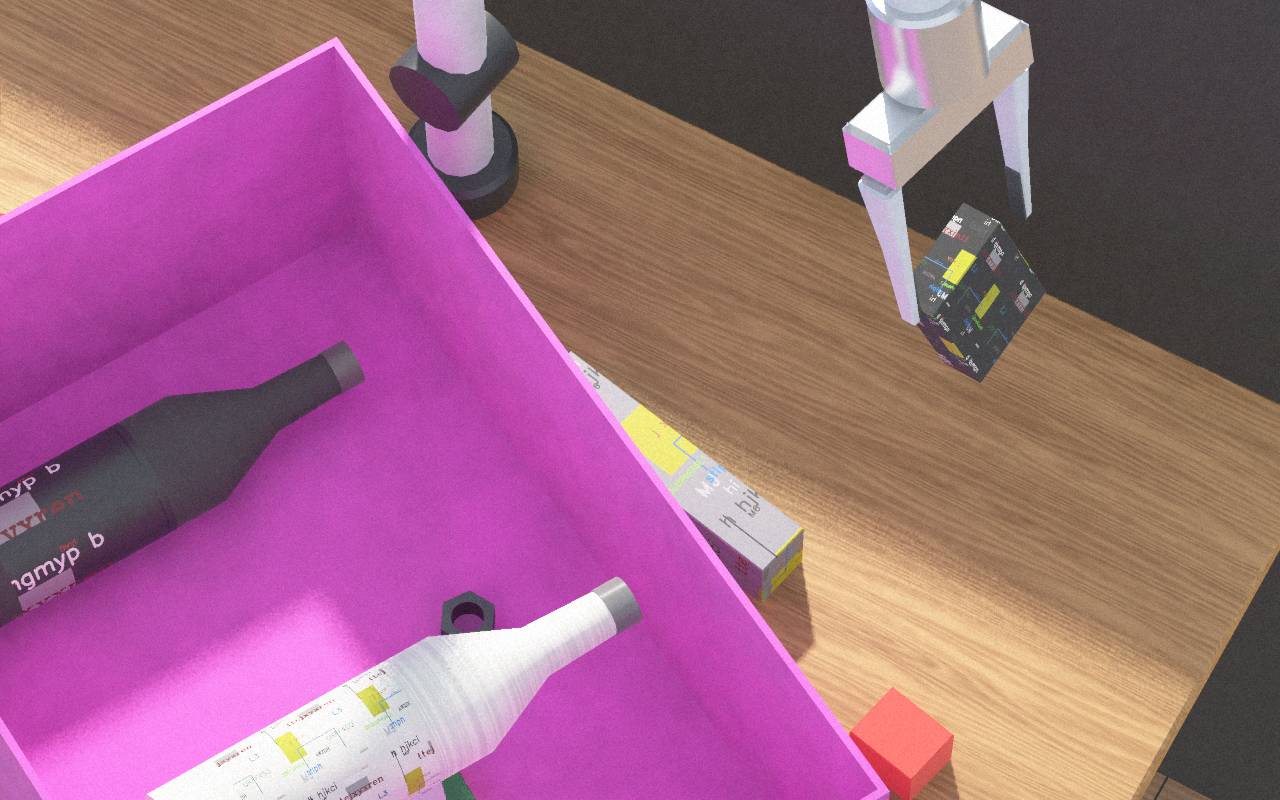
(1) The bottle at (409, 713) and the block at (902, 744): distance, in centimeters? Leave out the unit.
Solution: 35
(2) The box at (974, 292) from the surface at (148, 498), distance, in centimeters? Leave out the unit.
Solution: 54
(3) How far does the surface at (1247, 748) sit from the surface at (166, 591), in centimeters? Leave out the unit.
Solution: 113
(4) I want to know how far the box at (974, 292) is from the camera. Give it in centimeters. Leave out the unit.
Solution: 259
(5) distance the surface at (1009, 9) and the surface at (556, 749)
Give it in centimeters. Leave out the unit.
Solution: 57
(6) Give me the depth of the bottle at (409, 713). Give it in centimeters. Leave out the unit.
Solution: 253
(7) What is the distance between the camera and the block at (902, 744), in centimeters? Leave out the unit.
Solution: 272
